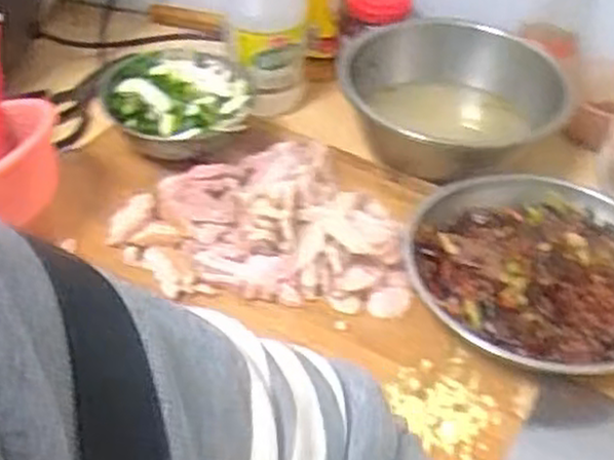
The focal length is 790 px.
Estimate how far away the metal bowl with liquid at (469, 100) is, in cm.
82.4
